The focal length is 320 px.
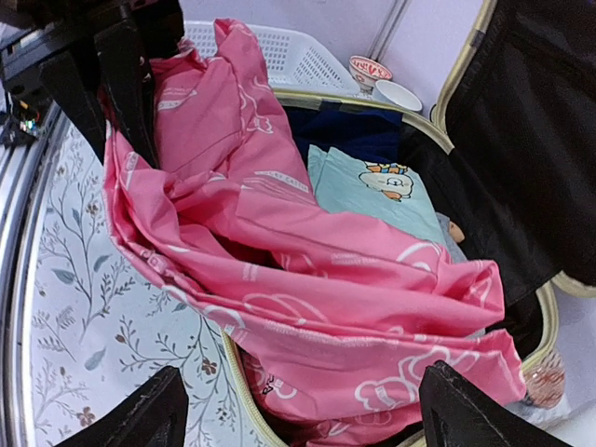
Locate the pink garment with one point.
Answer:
[307,279]

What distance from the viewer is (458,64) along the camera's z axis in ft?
1.434

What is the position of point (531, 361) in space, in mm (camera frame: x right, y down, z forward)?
(232, 140, 238)

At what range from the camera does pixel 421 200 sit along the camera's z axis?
364 mm

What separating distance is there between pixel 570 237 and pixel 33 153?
29.93 inches

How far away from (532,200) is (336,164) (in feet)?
0.939

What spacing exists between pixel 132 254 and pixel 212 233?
0.114 feet

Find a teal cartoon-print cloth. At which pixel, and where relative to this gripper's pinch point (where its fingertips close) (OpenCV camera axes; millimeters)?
(372, 186), offset (86, -94, 279)

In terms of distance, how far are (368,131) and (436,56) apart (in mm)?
356

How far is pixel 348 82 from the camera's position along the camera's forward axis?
51.3 cm

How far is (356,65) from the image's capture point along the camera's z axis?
729 millimetres

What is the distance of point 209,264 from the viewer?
11.1cm

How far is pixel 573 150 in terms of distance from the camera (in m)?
0.299

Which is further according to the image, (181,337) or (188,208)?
(181,337)

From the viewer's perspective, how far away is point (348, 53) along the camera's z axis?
29.95 inches

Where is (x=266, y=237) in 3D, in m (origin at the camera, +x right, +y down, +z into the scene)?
(-0.013, 0.006, 0.123)

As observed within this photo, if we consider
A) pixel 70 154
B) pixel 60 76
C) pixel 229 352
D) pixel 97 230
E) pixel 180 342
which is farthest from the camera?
pixel 70 154

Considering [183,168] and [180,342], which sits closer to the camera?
[183,168]

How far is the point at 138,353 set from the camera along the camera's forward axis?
257mm
